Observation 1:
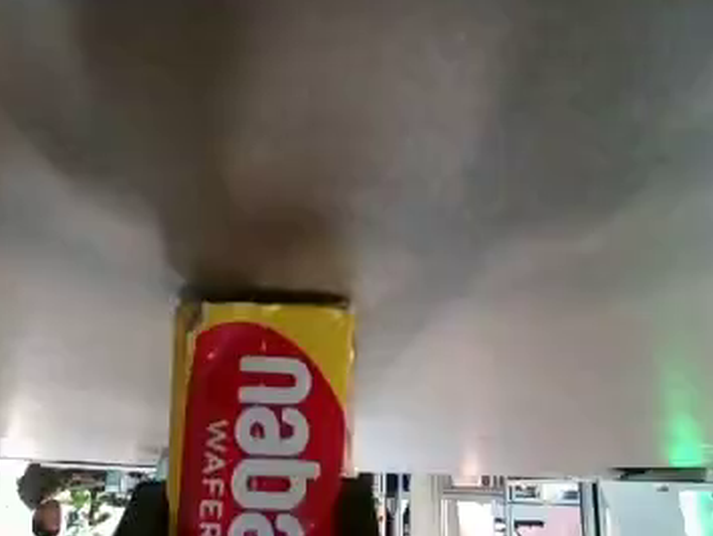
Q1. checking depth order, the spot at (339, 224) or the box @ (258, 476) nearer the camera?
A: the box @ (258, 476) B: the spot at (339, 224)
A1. B

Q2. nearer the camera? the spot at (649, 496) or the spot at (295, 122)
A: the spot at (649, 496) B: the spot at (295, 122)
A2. B

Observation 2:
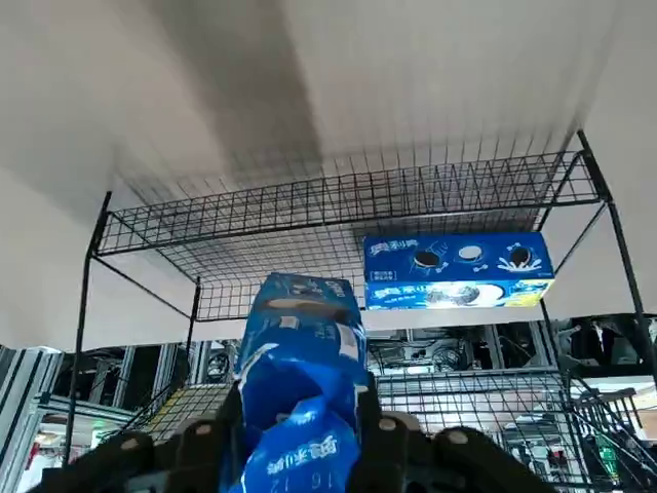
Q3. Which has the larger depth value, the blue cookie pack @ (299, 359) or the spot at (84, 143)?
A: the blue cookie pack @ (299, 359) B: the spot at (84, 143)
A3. B

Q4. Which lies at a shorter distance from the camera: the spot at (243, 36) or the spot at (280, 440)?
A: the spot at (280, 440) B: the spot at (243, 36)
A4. A

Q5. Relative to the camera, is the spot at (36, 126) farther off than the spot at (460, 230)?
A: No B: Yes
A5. A

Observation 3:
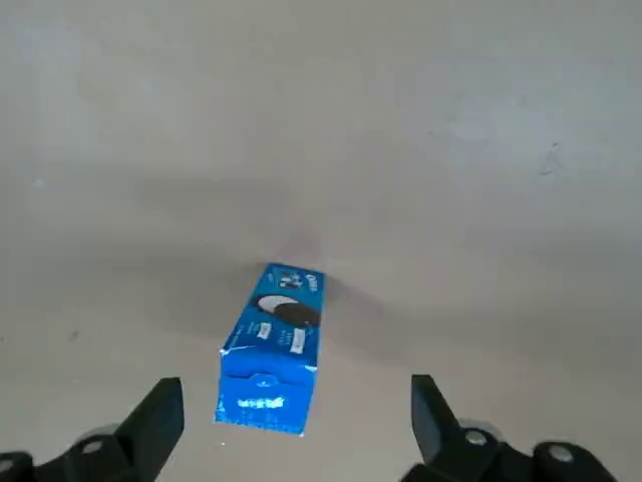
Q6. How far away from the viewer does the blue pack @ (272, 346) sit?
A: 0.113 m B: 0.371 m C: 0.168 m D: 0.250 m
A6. D

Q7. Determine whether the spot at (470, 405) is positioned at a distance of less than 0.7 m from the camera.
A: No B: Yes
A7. B

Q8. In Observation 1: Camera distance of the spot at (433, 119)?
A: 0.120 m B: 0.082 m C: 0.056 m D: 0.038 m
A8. B

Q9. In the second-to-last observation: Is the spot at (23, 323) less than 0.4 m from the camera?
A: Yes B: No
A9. B

